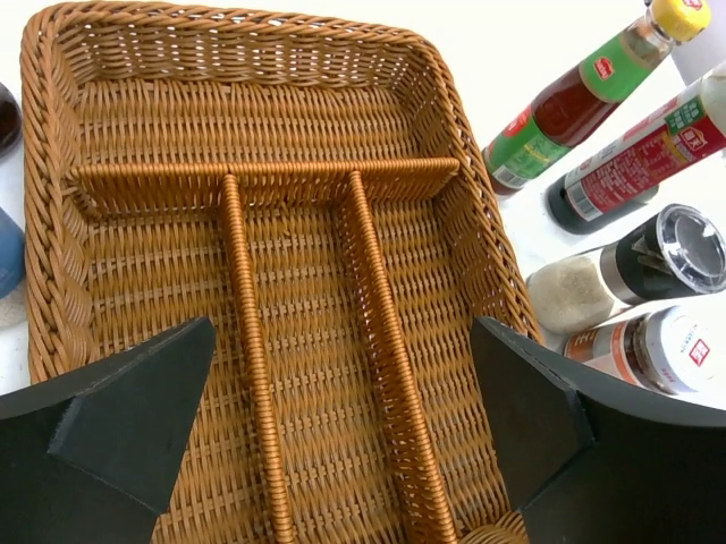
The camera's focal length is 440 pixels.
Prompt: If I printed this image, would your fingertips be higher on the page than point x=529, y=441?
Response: yes

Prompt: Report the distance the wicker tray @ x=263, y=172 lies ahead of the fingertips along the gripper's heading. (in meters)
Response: 0.146

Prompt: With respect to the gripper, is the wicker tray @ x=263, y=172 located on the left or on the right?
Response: left

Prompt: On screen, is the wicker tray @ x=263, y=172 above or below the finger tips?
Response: above

